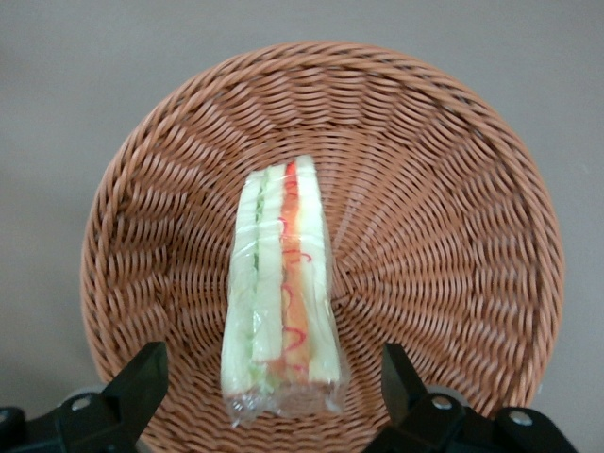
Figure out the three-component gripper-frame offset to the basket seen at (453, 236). right 118 mm, up 32 mm and forward 101 mm
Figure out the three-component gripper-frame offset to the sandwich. right 1 mm, up 26 mm and forward 12 mm
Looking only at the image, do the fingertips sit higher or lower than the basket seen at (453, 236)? lower
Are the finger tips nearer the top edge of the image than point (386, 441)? yes
